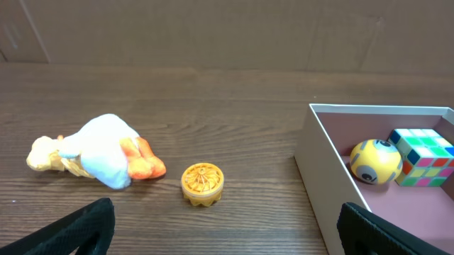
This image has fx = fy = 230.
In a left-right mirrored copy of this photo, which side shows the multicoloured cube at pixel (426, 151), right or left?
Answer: left
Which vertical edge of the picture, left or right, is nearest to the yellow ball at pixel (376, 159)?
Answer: right
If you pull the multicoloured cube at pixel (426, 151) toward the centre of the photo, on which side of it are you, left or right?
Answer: left
